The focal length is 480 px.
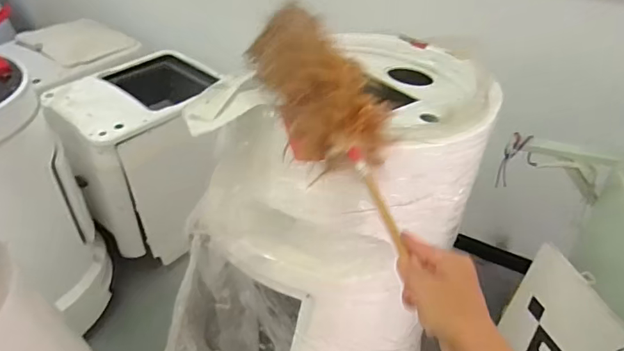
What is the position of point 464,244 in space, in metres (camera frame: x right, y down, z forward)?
(0.643, 0.289, 1.997)

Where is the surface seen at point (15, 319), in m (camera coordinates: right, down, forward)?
(-0.490, 0.239, 0.808)

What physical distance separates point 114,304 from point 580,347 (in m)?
1.430

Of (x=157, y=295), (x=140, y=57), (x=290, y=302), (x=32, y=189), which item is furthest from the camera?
(x=140, y=57)

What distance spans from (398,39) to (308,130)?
0.565m

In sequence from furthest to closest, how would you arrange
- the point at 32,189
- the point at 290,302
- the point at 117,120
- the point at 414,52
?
the point at 117,120 > the point at 32,189 > the point at 414,52 > the point at 290,302

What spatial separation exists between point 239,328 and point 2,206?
2.381 ft

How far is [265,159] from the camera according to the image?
29.89 inches

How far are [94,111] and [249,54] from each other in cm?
84.3

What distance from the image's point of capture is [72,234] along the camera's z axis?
57.58 inches

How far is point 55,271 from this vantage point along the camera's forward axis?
139.2 centimetres

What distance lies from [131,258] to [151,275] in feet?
0.319

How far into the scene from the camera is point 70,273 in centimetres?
146.0

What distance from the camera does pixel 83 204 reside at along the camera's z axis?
152.9 cm

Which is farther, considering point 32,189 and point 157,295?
point 157,295

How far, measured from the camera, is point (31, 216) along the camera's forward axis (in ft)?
4.259

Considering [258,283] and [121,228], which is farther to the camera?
[121,228]

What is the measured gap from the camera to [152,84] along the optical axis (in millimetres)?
1809

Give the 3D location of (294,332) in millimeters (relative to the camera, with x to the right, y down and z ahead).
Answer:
(-31, 272, 837)

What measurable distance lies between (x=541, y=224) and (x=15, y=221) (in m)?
1.653

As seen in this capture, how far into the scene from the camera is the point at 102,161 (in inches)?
58.67

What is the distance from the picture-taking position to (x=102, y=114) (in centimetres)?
152.2

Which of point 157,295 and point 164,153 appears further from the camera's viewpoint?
point 157,295
